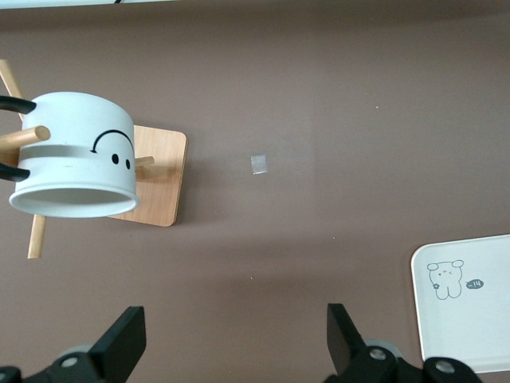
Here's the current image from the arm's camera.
Lining up the fingers on the cup at (76, 159) means moving them 12.7 cm to the left and 8.2 cm up.
The cup at (76, 159) lies ahead of the gripper tips, along the gripper axis, by 7.5 cm.
